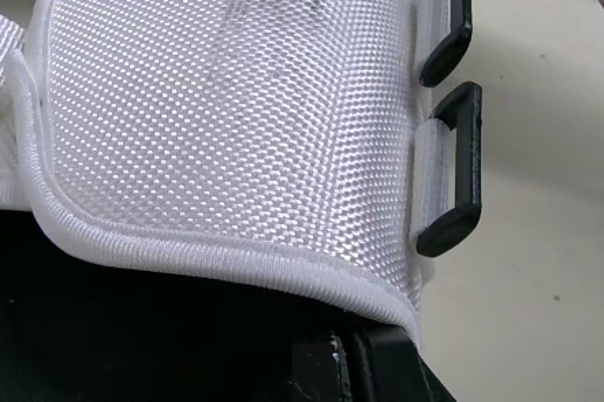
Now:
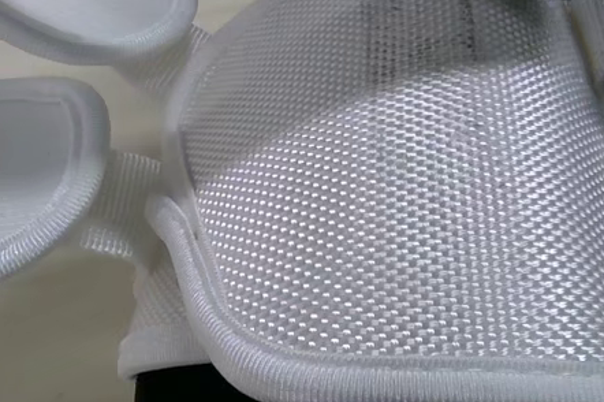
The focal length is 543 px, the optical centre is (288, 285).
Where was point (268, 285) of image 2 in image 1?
[96, 141]
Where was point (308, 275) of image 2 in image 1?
[130, 139]
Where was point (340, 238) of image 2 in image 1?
[163, 116]
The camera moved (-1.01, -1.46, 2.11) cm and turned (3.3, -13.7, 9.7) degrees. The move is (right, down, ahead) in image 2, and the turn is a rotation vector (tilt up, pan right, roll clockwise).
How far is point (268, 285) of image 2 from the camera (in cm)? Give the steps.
Match in image 1: (96, 141)
Lens distortion: small
Without the rotation = (96, 141) rotated by (-3.3, 13.7, -9.7) degrees = (217, 202)
Parallax in y = 202 − 285 = -83 px
Pixels from centre = 202 − 285 = -83 px
Depth = (focal length × move down − pixels from centre × move ahead) / parallax = (543 × (-1.46) − (-83) × 2.11) / (-83) = (-792.78 − (-175.13)) / (-83) = -617.65 / (-83) = 7.4 cm
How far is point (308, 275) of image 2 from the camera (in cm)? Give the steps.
Match in image 1: (130, 139)
Lens distortion: small
Without the rotation = (130, 139) rotated by (-3.3, 13.7, -9.7) degrees = (246, 194)
Parallax in y = 194 − 275 = -81 px
Pixels from centre = 194 − 285 = -91 px
Depth = (focal length × move down − pixels from centre × move ahead) / parallax = (543 × (-1.46) − (-91) × 2.11) / (-81) = (-792.78 − (-192.01)) / (-81) = -600.77 / (-81) = 7.4 cm
